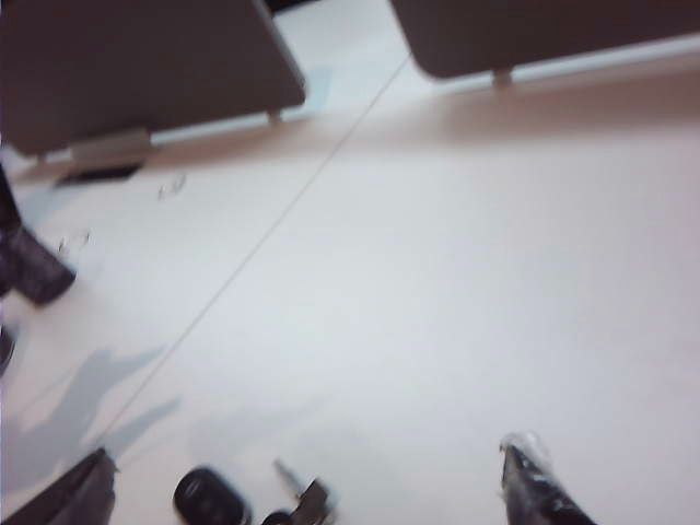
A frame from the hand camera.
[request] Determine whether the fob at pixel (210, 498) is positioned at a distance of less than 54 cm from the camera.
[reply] yes
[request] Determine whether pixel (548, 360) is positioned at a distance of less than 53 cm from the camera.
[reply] yes
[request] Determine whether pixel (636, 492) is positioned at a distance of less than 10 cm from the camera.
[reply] no
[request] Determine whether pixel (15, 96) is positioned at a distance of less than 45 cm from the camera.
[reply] no
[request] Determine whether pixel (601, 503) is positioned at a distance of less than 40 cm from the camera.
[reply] yes
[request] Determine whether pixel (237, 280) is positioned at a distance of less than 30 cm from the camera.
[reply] no
